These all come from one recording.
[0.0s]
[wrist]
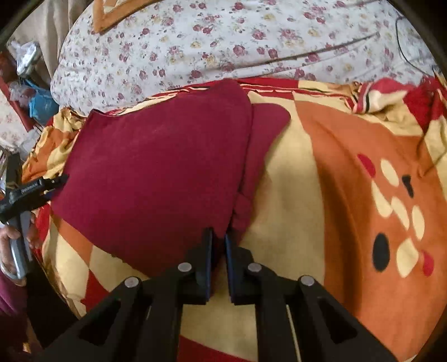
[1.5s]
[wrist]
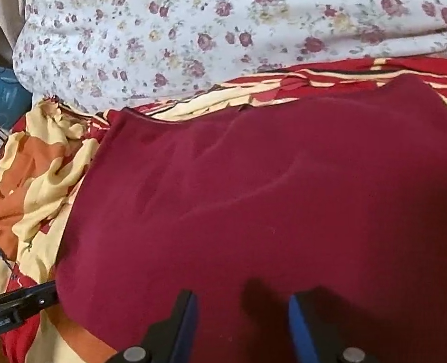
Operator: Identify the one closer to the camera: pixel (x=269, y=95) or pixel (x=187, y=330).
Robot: Pixel (x=187, y=330)
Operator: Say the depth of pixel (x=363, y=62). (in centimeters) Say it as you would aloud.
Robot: Twenty-nine centimetres
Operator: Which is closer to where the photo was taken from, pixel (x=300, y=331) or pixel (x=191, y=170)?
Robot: Pixel (x=300, y=331)
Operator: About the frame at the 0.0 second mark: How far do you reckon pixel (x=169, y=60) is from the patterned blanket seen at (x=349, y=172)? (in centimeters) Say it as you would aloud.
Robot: Forty-two centimetres
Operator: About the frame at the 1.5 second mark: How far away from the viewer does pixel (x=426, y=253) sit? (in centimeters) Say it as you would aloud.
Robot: Eleven centimetres
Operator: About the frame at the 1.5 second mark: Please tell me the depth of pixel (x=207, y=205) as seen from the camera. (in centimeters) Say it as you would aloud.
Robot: Twenty centimetres
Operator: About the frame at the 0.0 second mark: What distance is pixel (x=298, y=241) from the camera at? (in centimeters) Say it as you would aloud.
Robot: Twelve centimetres
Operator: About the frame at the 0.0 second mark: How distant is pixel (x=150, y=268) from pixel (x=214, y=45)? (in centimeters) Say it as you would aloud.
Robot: Forty centimetres
